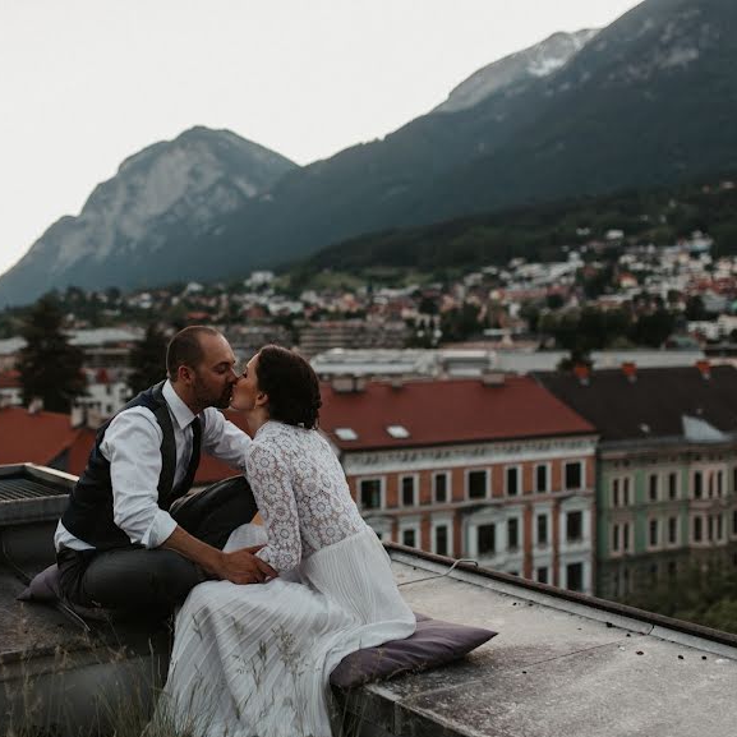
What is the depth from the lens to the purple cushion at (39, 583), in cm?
488.3
